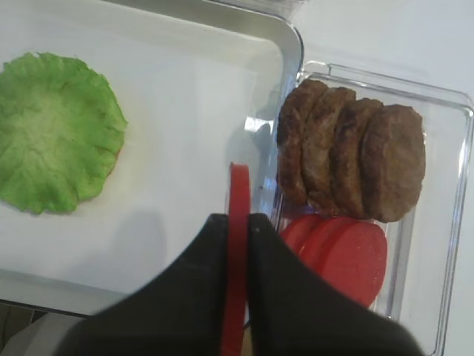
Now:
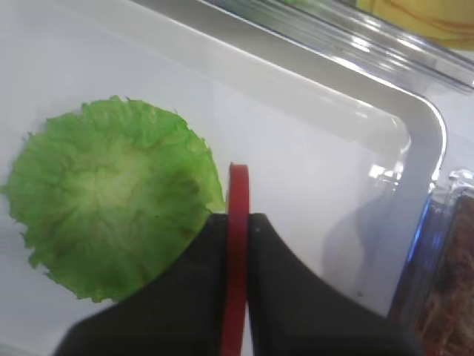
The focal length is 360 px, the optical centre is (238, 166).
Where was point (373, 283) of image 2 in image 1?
[271, 177]
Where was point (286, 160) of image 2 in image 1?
[183, 89]
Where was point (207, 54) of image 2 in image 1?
[104, 16]
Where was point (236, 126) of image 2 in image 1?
[137, 68]
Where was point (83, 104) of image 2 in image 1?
[5, 64]
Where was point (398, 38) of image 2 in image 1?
out of view
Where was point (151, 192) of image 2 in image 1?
[67, 122]
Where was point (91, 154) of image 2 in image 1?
[16, 100]
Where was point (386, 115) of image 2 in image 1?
[260, 41]
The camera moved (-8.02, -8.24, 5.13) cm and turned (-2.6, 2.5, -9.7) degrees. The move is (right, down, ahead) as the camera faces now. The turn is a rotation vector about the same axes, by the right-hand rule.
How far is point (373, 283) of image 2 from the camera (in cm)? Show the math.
Same point in image 1: (271, 177)
Lens distortion: small
Corrected for the turn = (271, 177) rotated by (2.6, -2.5, 9.7) degrees = (254, 165)
Shift in x = 254 - 373 = -119 px
Pixels from centre = 254 - 238 = 16 px
Depth = (focal length · move right - pixels from centre · move ahead) / shift = (360 · (-8.02) - 16 · 5.13) / (-119) = (-2887.2 - 82.08) / (-119) = -2969.28 / (-119) = 25.0 cm
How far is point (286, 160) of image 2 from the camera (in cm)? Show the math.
Same point in image 1: (183, 89)
Lens distortion: small
Corrected for the turn = (183, 89) rotated by (2.6, -2.5, 9.7) degrees = (182, 62)
Shift in x = 182 - 286 = -104 px
Pixels from centre = 182 - 238 = -56 px
Depth = (focal length · move right - pixels from centre · move ahead) / shift = (360 · (-8.02) - (-56) · 5.13) / (-104) = (-2887.2 - (-287.28)) / (-104) = -2599.92 / (-104) = 25.0 cm
